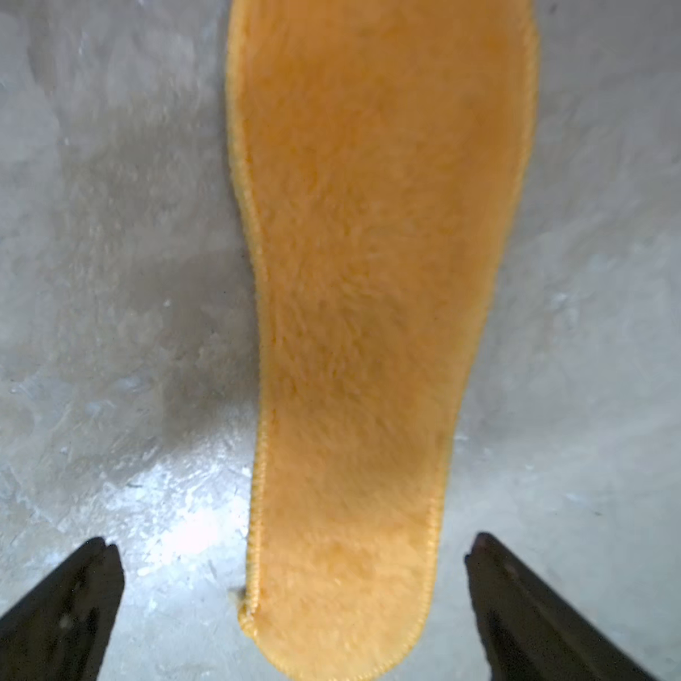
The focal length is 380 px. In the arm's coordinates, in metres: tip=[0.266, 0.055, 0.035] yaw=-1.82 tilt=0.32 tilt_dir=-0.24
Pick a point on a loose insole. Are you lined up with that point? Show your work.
Loose insole: at (382, 265)
Spot straight below the gripper: (289, 500)
Gap right in the image ≈ 0.026 m
Gap up in the image ≈ 0.068 m
Image right, in the arm's axes = (cos(yaw), sin(yaw)) = (cos(-1.82), sin(-1.82)) = (-0.247, -0.969)
Image up, in the arm's axes = (-sin(yaw), cos(yaw)) = (0.969, -0.247)
Move = gap right × image right + gap up × image up = 0.026 × (-0.247, -0.969) + 0.068 × (0.969, -0.247) = (0.059, -0.042) m
Target = tip + move = (0.266, 0.055) + (0.059, -0.042) = (0.325, 0.013) m
Distance to move = √(0.059² + (-0.042)²) = 0.072 m
Lined up (within 0.02 m)? 0.072 ≥ 0.02, so no
